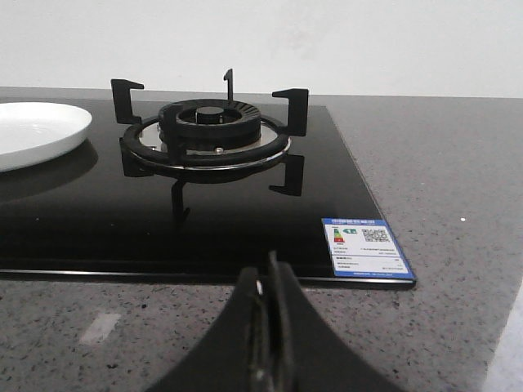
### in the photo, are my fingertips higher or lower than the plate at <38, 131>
In the photo, the fingertips appear lower than the plate at <38, 131>.

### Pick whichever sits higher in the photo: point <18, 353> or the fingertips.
The fingertips are higher in the photo.

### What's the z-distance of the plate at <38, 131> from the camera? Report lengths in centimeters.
That's 45 cm.

